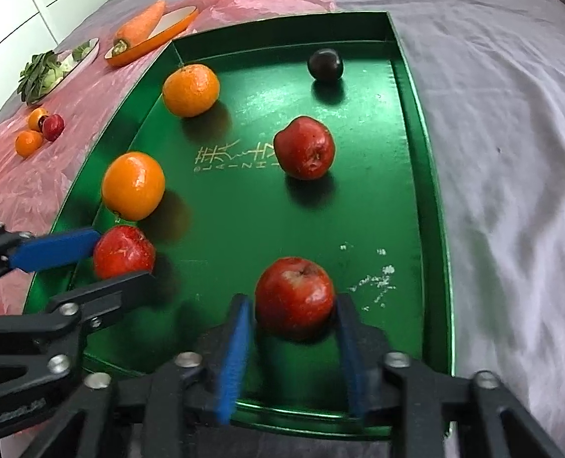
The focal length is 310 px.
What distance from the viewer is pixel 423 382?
0.065m

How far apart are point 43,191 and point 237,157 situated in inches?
8.17

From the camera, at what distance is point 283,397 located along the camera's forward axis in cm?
11.5

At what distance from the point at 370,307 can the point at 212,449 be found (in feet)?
0.312

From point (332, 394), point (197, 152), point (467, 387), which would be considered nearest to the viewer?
point (467, 387)

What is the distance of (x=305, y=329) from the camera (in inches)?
4.41

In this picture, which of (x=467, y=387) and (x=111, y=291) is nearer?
(x=467, y=387)

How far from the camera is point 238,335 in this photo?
9.4 cm

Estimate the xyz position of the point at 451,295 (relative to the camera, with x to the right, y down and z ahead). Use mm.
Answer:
(58, 24, 94)

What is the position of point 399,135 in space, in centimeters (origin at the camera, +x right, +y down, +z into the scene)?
(7.1, -5.7, 17.3)

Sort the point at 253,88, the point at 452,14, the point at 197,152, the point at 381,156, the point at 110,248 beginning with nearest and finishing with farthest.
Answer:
the point at 110,248, the point at 381,156, the point at 197,152, the point at 253,88, the point at 452,14

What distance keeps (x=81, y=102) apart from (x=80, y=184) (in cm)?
23.7

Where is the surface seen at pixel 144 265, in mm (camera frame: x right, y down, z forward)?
(-70, 19, 145)

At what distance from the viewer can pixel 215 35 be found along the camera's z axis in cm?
25.4

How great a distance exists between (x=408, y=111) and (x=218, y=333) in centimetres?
16.1

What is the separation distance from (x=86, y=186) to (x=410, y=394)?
0.723 ft

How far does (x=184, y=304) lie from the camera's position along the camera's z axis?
147 mm

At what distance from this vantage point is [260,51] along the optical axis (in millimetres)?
260

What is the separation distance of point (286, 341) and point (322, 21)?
10.20 inches

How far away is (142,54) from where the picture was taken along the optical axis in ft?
1.153

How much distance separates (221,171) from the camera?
0.186m

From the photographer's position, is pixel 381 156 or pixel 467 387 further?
pixel 381 156

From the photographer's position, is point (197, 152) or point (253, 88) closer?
point (197, 152)
